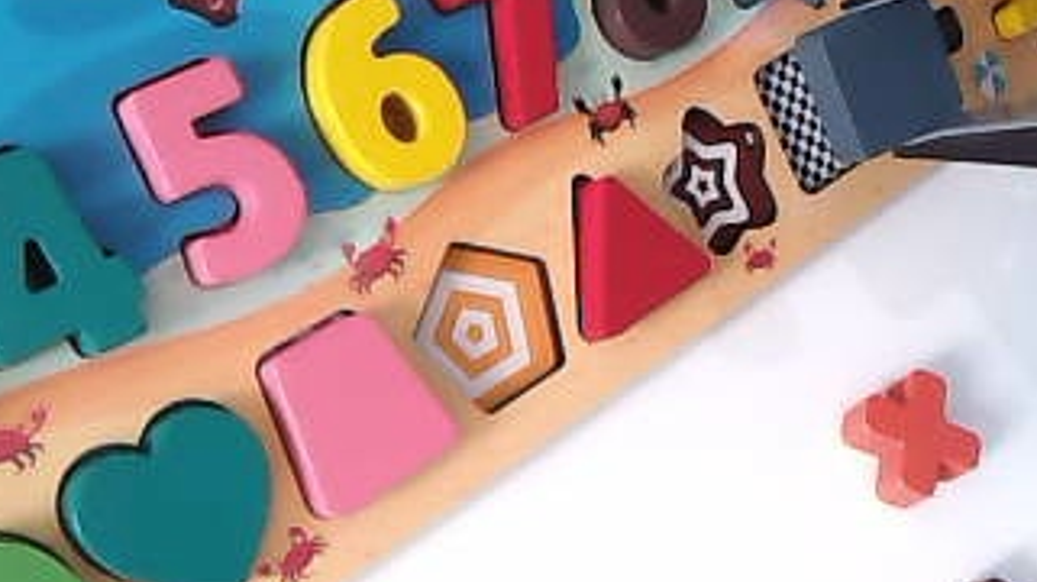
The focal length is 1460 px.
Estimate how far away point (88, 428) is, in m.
0.27
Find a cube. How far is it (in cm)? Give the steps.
Position in the image: (893, 75)
Endpoints: (815, 103), (947, 50)
Size in the image = sqrt((947 - 815)^2 + (103 - 50)^2) = 142 px
Physical size ≈ 3.5 cm
Distance = focal length * physical size / size in the image = 1460 * 3.5 / 142 = 36.0 cm
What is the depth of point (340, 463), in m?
0.28
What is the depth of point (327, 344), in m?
0.28
